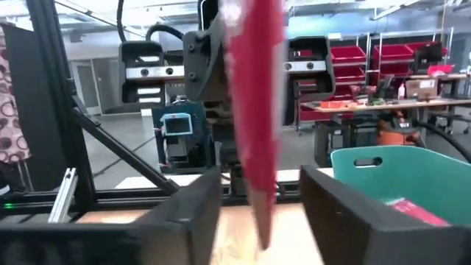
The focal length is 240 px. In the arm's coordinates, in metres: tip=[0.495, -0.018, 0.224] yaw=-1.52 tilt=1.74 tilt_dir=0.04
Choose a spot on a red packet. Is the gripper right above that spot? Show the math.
Red packet: pixel (263, 109)
Going straight down, the gripper lands at: (260, 192)
Gap right in the picture: about 0.002 m
Gap up in the picture: about -0.012 m (measured in the arm's xy plane; from this camera angle, the point appears above the landing spot)
Picture right, in the arm's axes = (cos(yaw), sin(yaw)) = (cos(-1.52), sin(-1.52)) = (0.051, -0.999)
Picture up, in the arm's axes = (-sin(yaw), cos(yaw)) = (0.999, 0.051)
Move = gap right * picture right + gap up * picture up = 0.002 * (0.051, -0.999) + (-0.012) * (0.999, 0.051) = (-0.012, -0.003) m
New position = tip + move = (0.495, -0.018) + (-0.012, -0.003) = (0.483, -0.021) m
Distance to move = sqrt((-0.012)^2 + (-0.003)^2) = 0.012 m
Lined up (within 0.02 m)? 0.012 < 0.02, so yes
